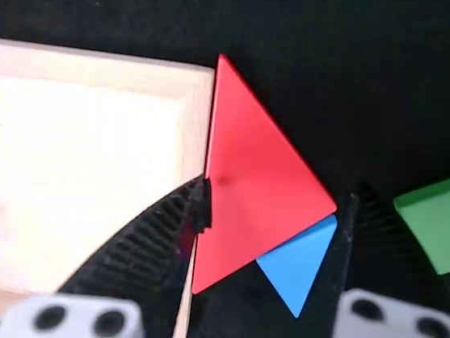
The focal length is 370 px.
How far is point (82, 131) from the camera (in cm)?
13.5
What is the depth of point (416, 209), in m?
0.131
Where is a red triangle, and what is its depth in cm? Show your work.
Position in the image: (246, 161)
Endpoints: (205, 174), (324, 187)
Size in pixels = √((324 − 205)² + (187 − 174)²) = 120 px
Physical size ≈ 4.5 cm
Depth = focal length × physical size ÷ size in pixels = 370 × 4.5 ÷ 120 = 13.9 cm
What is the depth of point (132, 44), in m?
0.124
